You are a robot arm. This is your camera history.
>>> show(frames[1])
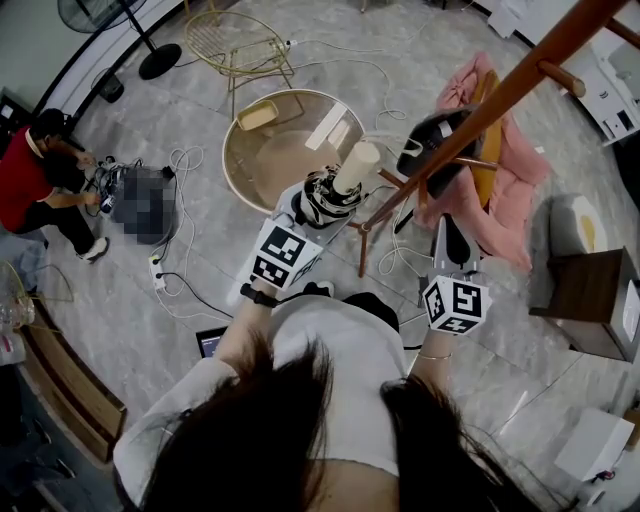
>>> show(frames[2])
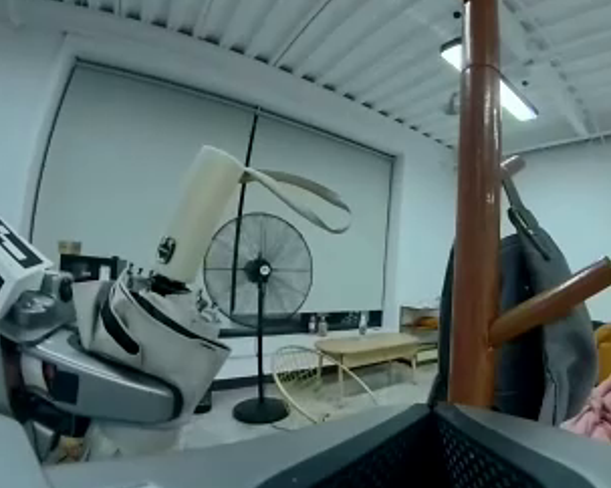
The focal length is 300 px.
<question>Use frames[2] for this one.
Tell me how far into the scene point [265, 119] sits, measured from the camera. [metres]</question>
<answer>3.02</answer>
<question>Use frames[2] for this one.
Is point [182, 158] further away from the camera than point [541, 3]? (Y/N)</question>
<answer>Y</answer>
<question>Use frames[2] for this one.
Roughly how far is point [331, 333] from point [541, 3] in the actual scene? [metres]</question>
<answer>3.37</answer>
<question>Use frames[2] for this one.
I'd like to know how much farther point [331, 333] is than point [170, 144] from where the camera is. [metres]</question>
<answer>0.48</answer>
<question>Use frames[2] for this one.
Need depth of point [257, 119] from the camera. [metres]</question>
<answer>2.99</answer>
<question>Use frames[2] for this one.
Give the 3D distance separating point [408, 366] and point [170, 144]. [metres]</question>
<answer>3.01</answer>
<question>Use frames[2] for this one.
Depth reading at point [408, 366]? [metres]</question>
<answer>2.85</answer>
